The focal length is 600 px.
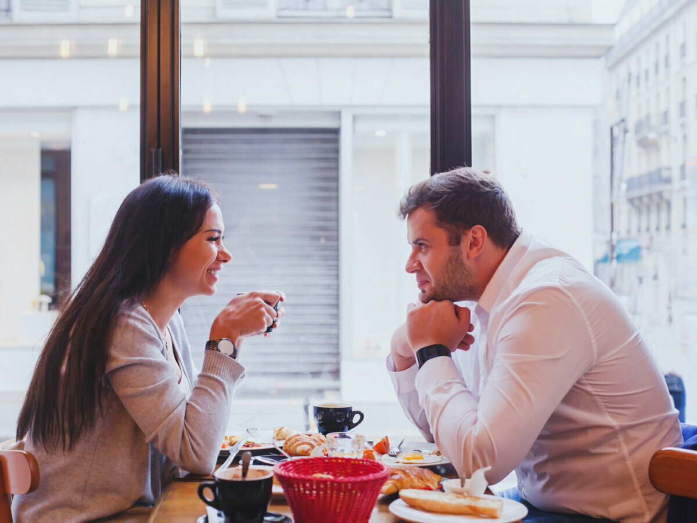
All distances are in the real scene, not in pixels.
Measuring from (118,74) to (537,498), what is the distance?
2.14m

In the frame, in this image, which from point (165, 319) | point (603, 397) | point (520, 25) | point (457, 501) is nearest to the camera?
point (457, 501)

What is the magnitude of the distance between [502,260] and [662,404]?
0.51 m

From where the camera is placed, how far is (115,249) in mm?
1533

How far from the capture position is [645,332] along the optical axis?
2.60m

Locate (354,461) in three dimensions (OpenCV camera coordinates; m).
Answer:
(0.01, 0.35, 1.05)

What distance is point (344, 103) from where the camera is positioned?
2719 millimetres

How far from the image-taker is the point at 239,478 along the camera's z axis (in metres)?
0.96

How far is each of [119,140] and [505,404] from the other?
6.16 feet

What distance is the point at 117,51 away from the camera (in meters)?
2.41

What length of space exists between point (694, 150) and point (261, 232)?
1.93 metres

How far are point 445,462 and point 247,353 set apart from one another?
1397 millimetres

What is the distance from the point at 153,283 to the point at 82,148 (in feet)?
4.41

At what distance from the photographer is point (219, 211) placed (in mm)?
1716

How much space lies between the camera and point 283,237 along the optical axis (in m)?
2.73

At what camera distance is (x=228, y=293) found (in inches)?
104

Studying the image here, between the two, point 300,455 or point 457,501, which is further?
point 300,455

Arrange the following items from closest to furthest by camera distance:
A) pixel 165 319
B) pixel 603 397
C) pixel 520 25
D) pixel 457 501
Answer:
pixel 457 501, pixel 603 397, pixel 165 319, pixel 520 25

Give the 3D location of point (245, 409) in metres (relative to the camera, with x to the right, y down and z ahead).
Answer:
(-0.46, 0.66, 2.67)

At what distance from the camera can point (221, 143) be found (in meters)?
2.67

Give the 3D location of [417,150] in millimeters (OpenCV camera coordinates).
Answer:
(291, -467, 2537)

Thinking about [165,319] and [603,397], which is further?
[165,319]

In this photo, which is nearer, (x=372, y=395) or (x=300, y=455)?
(x=300, y=455)
